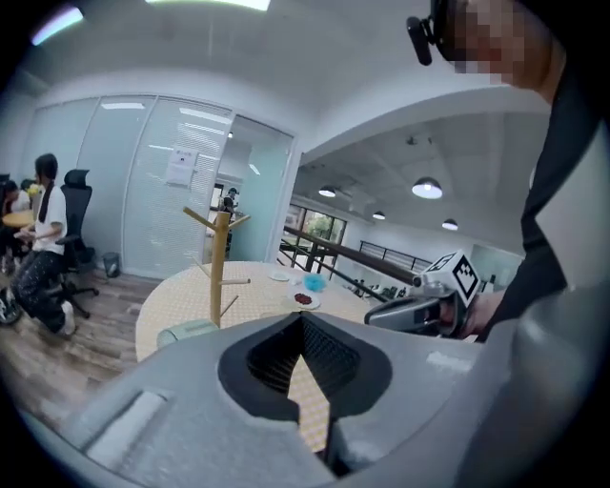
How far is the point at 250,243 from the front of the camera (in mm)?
2338

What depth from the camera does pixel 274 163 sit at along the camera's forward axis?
2.078 m

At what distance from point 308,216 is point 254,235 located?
146.20 inches

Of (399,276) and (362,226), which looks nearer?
(399,276)

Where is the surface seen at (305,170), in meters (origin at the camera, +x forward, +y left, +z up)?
(4.569, -0.170, 2.400)

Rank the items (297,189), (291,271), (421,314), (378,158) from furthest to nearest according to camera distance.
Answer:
(297,189)
(378,158)
(291,271)
(421,314)

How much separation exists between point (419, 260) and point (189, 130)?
7101 millimetres

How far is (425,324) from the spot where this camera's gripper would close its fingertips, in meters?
0.169

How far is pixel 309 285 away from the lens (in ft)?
2.587

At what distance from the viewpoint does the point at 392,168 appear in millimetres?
3019

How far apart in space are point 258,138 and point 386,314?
266.4cm

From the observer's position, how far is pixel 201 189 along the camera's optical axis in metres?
1.530

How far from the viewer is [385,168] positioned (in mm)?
3124

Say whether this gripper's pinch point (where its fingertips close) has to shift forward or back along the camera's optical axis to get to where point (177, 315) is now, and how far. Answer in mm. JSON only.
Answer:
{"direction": "forward", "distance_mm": 226}

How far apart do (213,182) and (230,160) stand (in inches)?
37.47

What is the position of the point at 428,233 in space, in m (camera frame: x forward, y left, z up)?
(4.290, -4.719, 0.263)

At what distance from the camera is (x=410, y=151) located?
87.12 inches

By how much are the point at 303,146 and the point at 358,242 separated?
551.2cm

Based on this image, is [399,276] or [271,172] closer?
[399,276]

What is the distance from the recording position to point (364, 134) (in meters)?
1.213

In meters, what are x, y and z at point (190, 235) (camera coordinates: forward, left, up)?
(1.585, 1.411, 0.067)

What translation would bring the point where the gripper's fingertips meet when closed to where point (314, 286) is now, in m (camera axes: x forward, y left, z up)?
(0.671, -0.068, -0.200)

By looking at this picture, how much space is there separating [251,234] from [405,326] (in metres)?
2.391

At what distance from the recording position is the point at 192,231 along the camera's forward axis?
1586 mm

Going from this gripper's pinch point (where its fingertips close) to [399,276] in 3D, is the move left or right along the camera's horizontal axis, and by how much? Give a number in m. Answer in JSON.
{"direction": "right", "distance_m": 0.589}

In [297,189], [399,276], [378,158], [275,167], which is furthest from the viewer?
[297,189]

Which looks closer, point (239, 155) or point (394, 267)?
point (394, 267)
